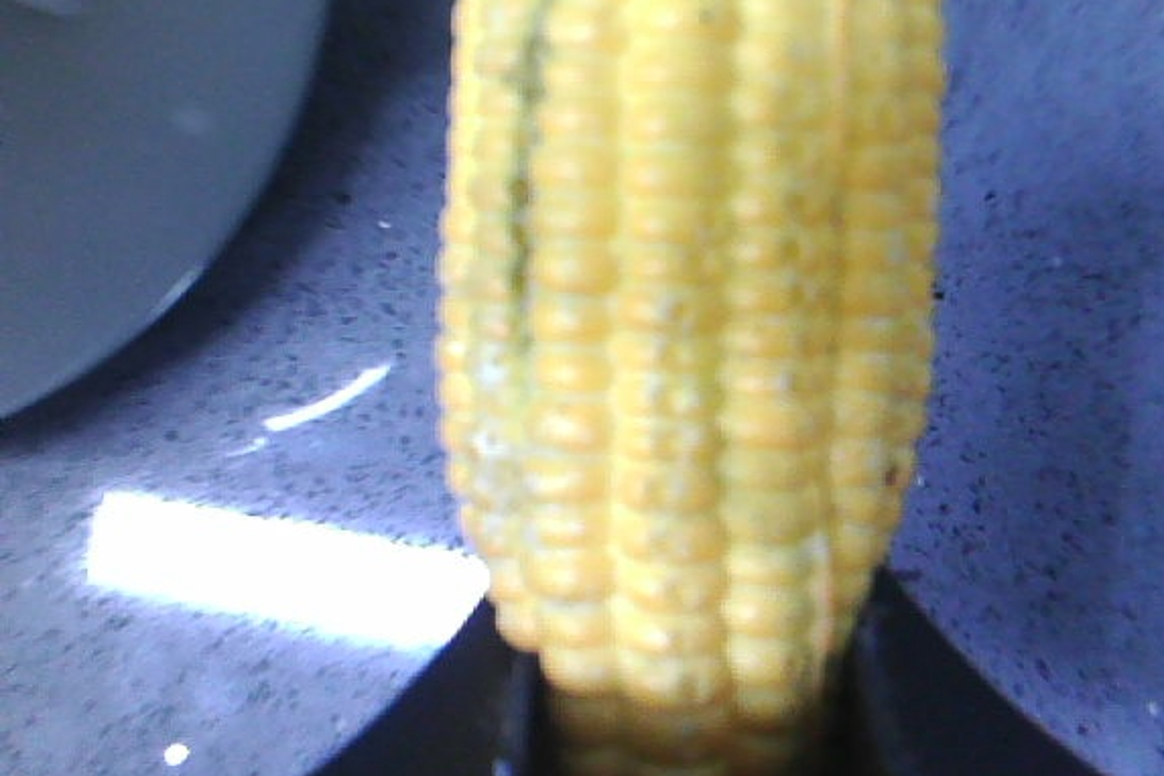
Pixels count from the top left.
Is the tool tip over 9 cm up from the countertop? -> yes
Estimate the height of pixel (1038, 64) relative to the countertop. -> 0.0 cm
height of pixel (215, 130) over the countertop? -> 4.9 cm
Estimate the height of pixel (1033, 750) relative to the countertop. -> 17.1 cm
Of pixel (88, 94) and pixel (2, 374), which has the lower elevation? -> pixel (2, 374)
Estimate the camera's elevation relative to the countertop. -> 24.2 cm
